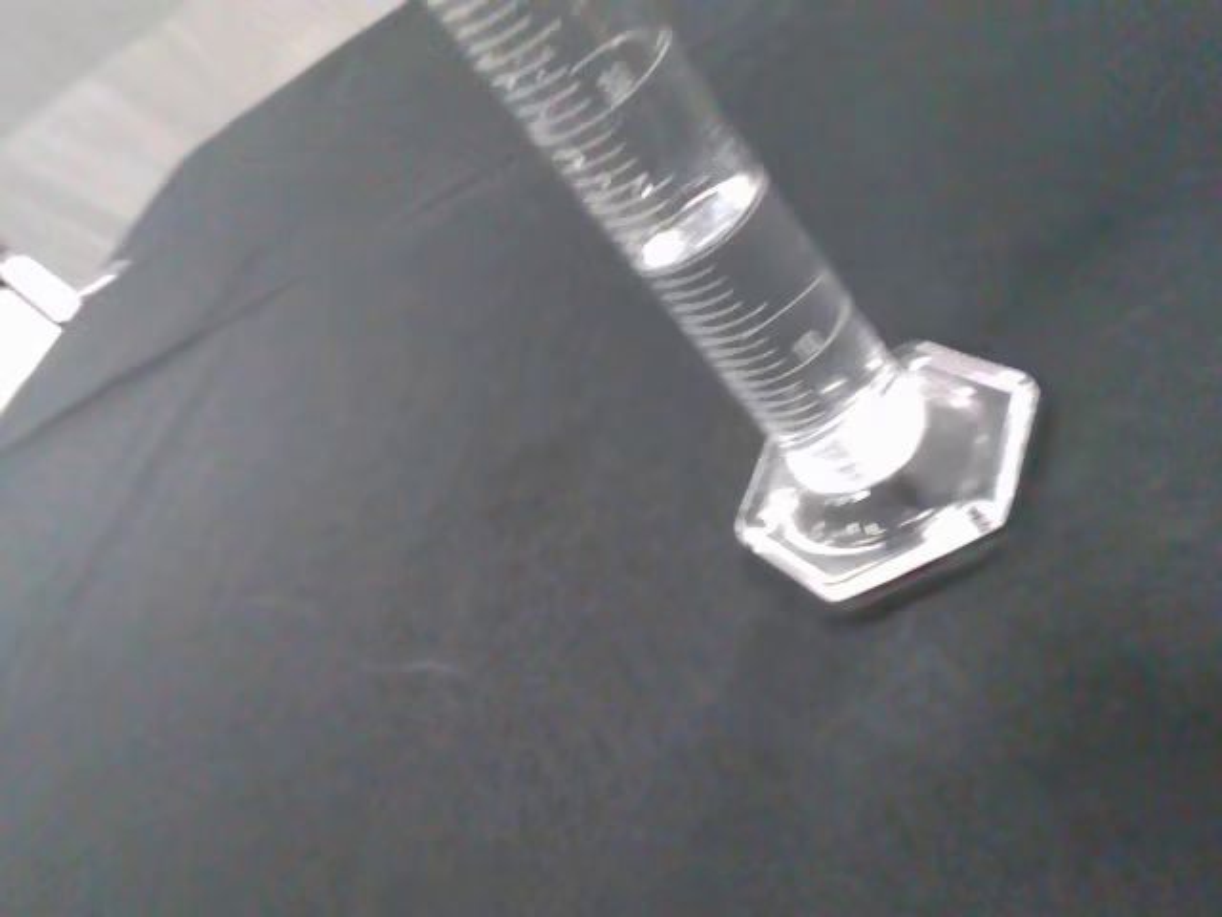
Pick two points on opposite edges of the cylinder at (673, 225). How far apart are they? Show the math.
True size ≈ 2.6 cm
Edge pixels: (628, 261), (756, 160)
Size in the image = sqrt((756 - 628)^2 + (261 - 160)^2) = 163 px
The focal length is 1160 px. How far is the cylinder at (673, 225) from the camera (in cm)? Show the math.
Distance from the camera = focal length * true size / size in the image = 1160 * 2.6 / 163 = 18.5 cm
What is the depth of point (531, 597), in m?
0.280
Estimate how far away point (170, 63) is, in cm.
187.1
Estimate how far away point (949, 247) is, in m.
0.271
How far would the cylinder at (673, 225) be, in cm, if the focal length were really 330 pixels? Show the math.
Distance from the camera = focal length * true size / size in the image = 330 * 2.6 / 163 = 5.3 cm
